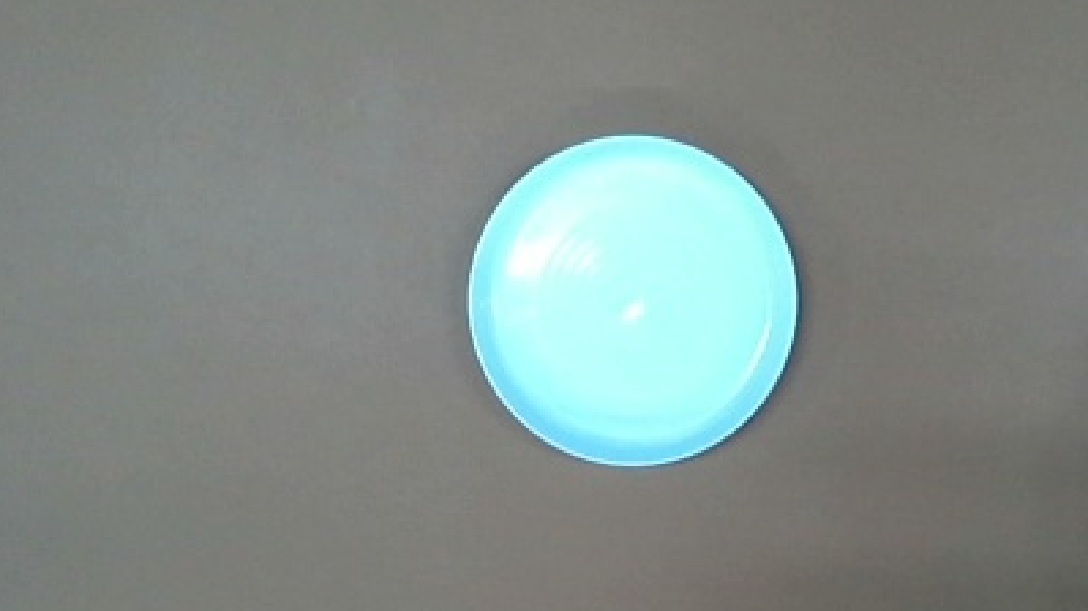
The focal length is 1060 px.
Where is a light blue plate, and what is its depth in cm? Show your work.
Location: (631, 276)
Edges: (633, 137), (633, 465)
Span in pixels = 465 - 137 = 328 px
Real span ≈ 18.5 cm
Depth = focal length · real span / span in pixels = 1060 · 18.5 / 328 = 59.8 cm
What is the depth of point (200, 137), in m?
0.606
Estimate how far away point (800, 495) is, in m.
0.626
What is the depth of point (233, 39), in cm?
60.1
